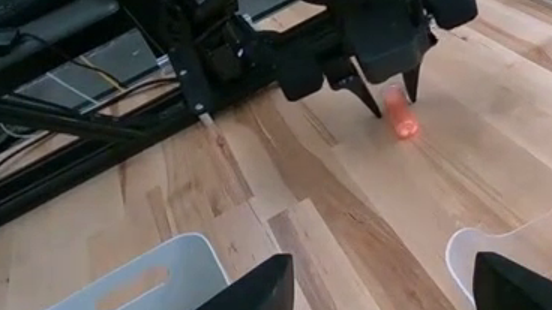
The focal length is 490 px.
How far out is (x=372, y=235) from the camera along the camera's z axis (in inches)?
15.24

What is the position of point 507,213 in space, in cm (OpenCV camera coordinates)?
(17.8, 4.4, 35.1)

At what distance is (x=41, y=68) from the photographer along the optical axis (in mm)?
902

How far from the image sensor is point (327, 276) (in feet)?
1.23

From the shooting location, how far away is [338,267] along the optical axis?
1.240 feet

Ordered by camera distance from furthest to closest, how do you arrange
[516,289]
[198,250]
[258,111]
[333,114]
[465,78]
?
[258,111] → [333,114] → [465,78] → [198,250] → [516,289]

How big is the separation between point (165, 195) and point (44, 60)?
1.621 ft

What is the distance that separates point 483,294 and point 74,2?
3.336ft

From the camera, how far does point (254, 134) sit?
22.06 inches

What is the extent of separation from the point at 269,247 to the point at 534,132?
253 mm

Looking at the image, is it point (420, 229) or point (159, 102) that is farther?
point (159, 102)

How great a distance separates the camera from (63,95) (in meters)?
0.86

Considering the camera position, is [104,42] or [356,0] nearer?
[356,0]

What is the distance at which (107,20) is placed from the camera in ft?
2.98

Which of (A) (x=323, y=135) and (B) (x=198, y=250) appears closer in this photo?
(B) (x=198, y=250)

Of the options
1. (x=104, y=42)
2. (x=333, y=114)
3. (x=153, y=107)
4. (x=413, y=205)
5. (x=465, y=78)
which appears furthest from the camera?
(x=104, y=42)

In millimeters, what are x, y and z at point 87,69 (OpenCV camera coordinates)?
(-323, -147, 912)

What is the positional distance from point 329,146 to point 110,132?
0.883ft

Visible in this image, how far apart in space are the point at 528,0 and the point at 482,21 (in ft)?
0.20

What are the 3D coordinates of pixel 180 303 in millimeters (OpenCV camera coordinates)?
(-71, 113, 375)

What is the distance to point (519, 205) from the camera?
0.35 m

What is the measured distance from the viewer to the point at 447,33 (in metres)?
0.56
